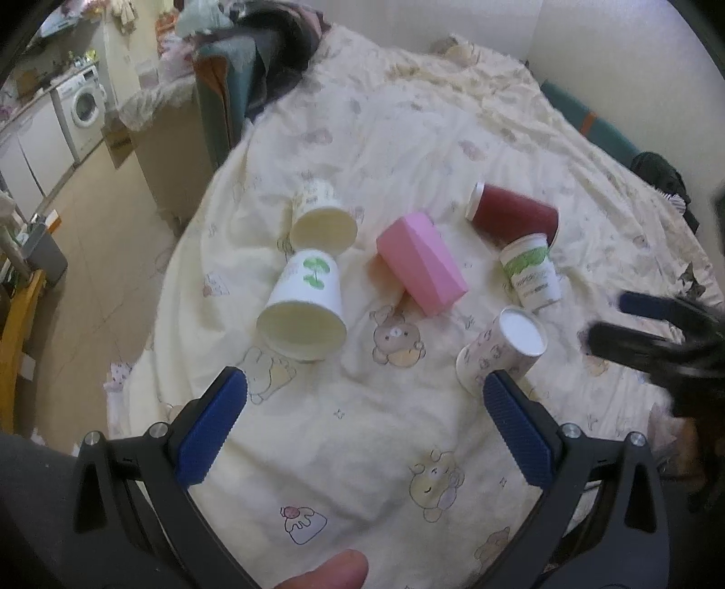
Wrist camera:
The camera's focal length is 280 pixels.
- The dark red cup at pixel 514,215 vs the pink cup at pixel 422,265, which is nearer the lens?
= pink cup
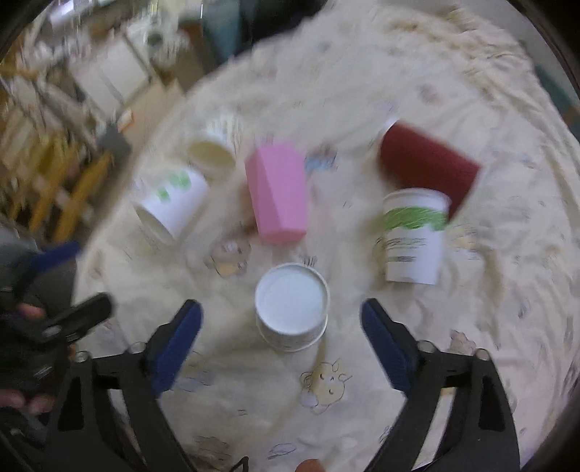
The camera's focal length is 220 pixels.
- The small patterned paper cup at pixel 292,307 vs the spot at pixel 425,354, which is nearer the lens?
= spot at pixel 425,354
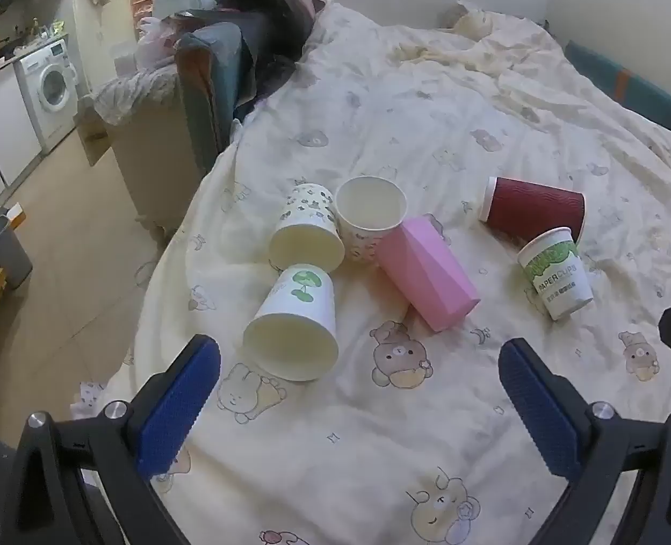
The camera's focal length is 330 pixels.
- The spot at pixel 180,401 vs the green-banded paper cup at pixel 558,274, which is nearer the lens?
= spot at pixel 180,401
